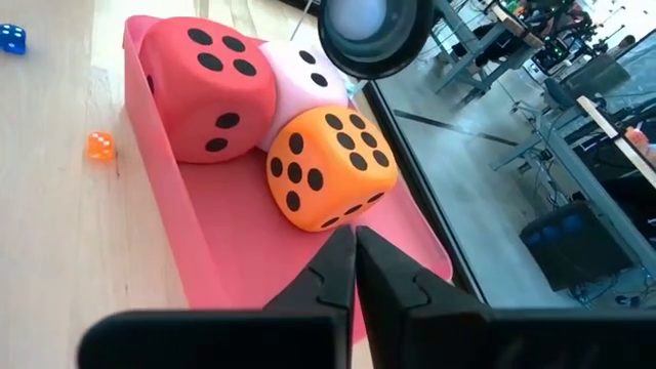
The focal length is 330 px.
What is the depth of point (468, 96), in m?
3.56
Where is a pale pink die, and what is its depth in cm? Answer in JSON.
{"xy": [311, 87], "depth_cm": 27.1}
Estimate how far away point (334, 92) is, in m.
0.29
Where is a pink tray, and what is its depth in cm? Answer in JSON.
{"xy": [242, 251], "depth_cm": 24.3}
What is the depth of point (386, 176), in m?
0.26
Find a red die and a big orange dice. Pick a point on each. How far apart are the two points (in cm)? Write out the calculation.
Red die: at (208, 72), depth: about 21.6 cm
Big orange dice: at (331, 164), depth: about 24.2 cm
Difference in the image plane: about 10.0 cm
Depth difference = 24.2 - 21.6 = 2.6 cm
Distance = sqrt(difference in the image plane^2 + depth difference^2) = sqrt(10.0^2 + 2.6^2) = 10.3 cm
